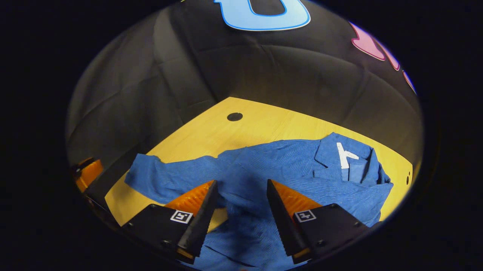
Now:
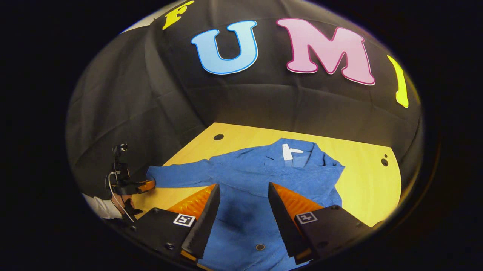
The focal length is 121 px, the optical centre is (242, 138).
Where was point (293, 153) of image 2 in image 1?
[348, 159]
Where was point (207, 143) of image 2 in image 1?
[217, 123]
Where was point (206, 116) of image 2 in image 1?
[220, 88]
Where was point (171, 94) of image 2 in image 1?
[176, 59]
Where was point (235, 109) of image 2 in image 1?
[266, 81]
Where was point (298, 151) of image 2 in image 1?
[354, 157]
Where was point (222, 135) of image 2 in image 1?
[241, 115]
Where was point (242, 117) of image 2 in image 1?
[274, 94]
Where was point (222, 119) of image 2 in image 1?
[242, 94]
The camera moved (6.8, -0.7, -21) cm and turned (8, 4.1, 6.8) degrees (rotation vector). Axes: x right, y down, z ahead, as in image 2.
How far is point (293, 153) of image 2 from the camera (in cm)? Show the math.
In image 1: (348, 159)
Lens distortion: too large to triangulate
Estimated depth ≈ 43.8 cm
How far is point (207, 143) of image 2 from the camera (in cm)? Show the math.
In image 1: (217, 123)
Lens distortion: small
Corrected for the turn = (217, 123) rotated by (-8, -4.1, -6.8) degrees = (207, 143)
Disparity in x = 207 − 207 = 0 px, too small to triangulate
Estimated depth ≈ 59.8 cm
